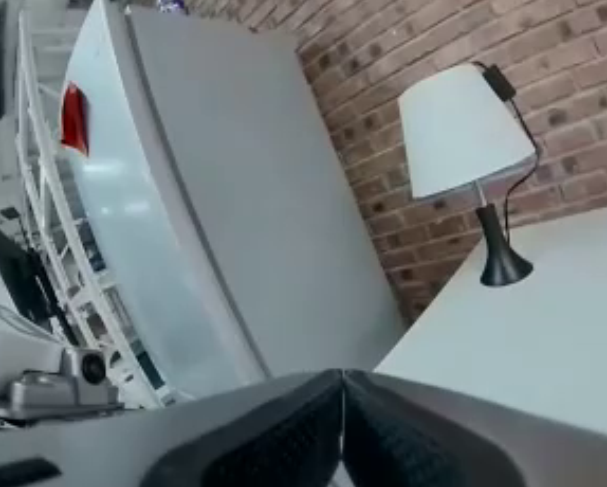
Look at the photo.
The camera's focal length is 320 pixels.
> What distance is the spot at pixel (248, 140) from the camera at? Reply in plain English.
From where the picture was taken, the spot at pixel (248, 140) is about 69.0cm away.
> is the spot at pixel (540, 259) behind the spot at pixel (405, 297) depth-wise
no
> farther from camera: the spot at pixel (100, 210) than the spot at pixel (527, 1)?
yes
